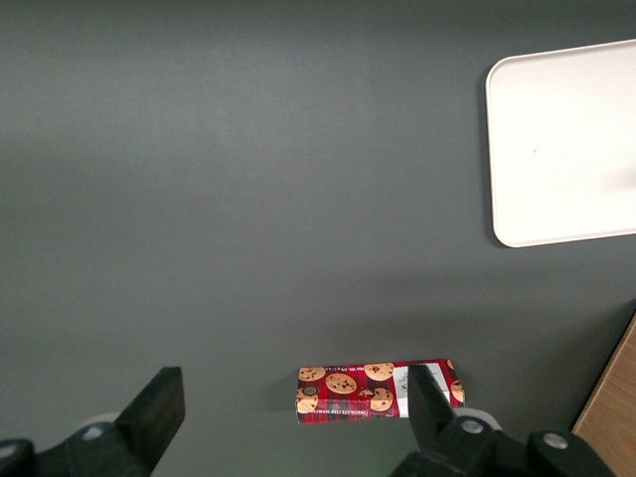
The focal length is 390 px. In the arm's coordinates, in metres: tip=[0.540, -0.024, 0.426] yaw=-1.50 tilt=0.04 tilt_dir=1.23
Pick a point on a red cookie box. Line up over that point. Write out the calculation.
Red cookie box: pixel (372, 391)
Where the gripper would land: (321, 236)
Gap right in the picture ≈ 0.072 m
Gap up in the picture ≈ -0.223 m
Picture right, in the arm's axes = (cos(yaw), sin(yaw)) = (cos(-1.50), sin(-1.50)) = (0.071, -0.997)
Picture up, in the arm's axes = (-sin(yaw), cos(yaw)) = (0.997, 0.071)
Move = gap right × picture right + gap up × picture up = 0.072 × (0.071, -0.997) + (-0.223) × (0.997, 0.071) = (-0.217, -0.088) m
Goal = tip + move = (0.540, -0.024) + (-0.217, -0.088) = (0.323, -0.112) m
Length of the move = √((-0.217)² + (-0.088)²) = 0.234 m
Lined up before the move (within 0.02 m)? 0.234 ≥ 0.02, so no
